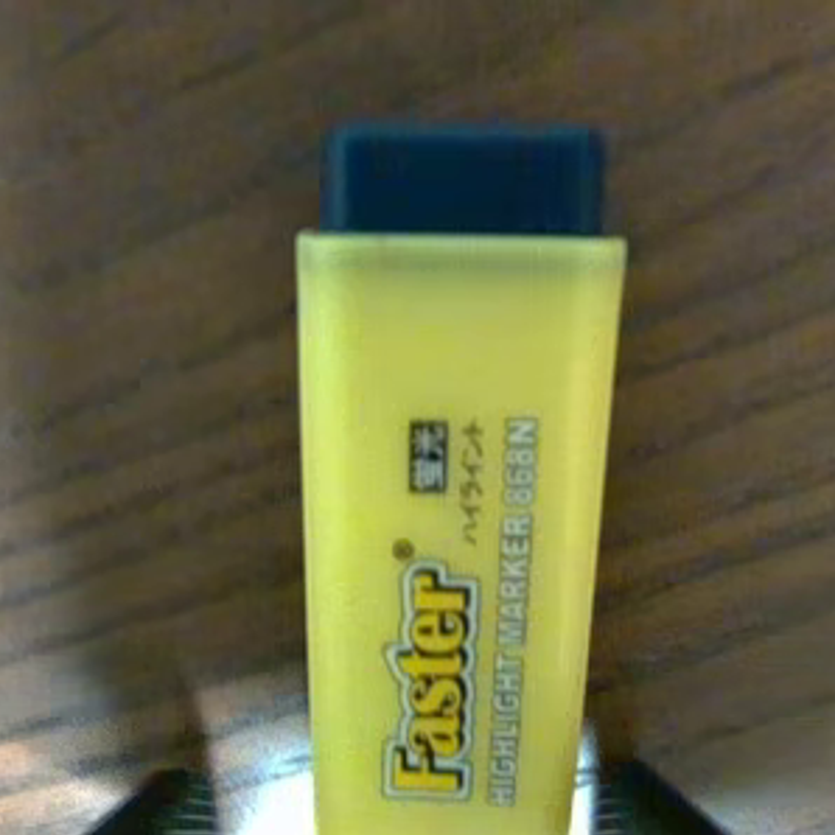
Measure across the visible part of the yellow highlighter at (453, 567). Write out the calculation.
Physical span ≈ 2.4 cm
Edge pixels: (306, 567), (592, 567)
Apparent span = 592 − 306 = 286 px
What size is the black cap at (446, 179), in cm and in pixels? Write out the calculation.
Physical span ≈ 2.0 cm
Edge pixels: (327, 177), (601, 182)
Apparent span = √((601 − 327)² + (182 − 177)²) = 274 px
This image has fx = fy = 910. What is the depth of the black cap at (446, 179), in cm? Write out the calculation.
Distance from the camera = focal length × physical span ÷ apparent span = 910 × 2.0 ÷ 274 = 6.6 cm
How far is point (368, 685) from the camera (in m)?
0.078
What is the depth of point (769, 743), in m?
0.094
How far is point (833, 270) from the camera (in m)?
0.080
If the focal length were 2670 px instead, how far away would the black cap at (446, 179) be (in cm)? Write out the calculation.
Distance from the camera = focal length × physical span ÷ apparent span = 2670 × 2.0 ÷ 274 = 19.5 cm
